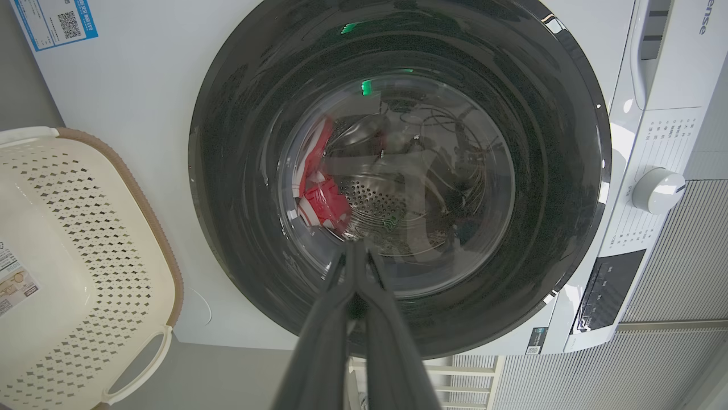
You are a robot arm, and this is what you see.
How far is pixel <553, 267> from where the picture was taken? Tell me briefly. Depth: 11.9 inches.
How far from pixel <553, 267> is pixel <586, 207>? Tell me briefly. Roughly 3.0 inches.
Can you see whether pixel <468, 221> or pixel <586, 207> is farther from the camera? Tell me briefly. The more distant is pixel <468, 221>.
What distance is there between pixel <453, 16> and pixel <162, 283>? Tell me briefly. roughly 18.1 inches
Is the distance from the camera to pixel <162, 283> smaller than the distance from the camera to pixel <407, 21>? no
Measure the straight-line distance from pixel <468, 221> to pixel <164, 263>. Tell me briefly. Best guess: 16.2 inches.
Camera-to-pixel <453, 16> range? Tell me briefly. 8.3 inches or so.
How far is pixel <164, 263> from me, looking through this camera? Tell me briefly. The camera is 15.0 inches from pixel <164, 263>.
